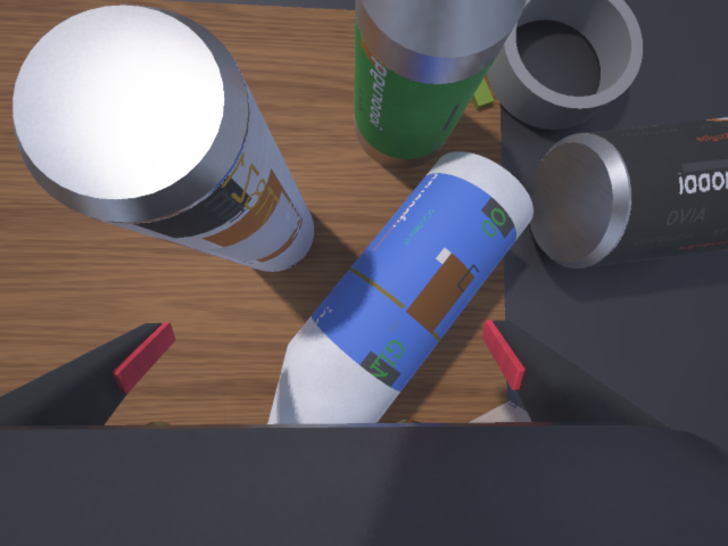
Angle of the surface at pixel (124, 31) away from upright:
90°
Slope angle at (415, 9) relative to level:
54°
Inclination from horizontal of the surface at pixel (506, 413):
90°
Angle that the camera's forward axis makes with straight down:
5°
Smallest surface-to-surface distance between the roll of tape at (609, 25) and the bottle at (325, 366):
77 millimetres
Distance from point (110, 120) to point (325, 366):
109 millimetres
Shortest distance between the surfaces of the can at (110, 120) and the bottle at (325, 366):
29 millimetres
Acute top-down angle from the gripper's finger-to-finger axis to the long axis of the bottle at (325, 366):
51°
